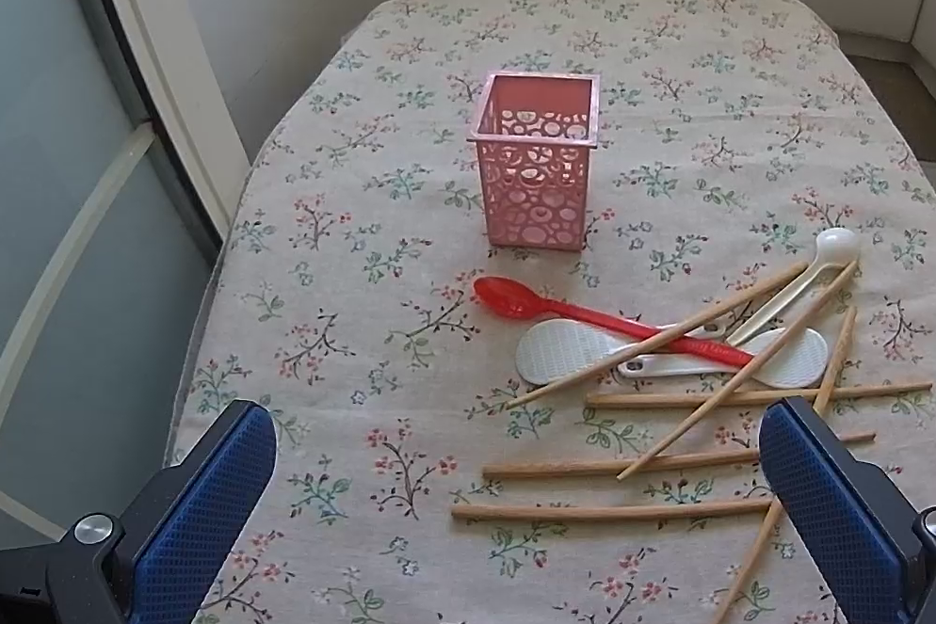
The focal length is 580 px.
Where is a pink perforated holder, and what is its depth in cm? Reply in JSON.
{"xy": [538, 164], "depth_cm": 36.1}
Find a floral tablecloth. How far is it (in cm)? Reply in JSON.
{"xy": [425, 159], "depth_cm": 49.1}
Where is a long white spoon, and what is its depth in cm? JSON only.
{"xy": [834, 247], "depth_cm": 39.6}
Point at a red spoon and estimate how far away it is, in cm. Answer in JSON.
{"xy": [519, 300], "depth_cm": 37.8}
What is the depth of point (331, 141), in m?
0.51
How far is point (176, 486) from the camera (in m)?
0.07
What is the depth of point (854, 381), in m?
0.33
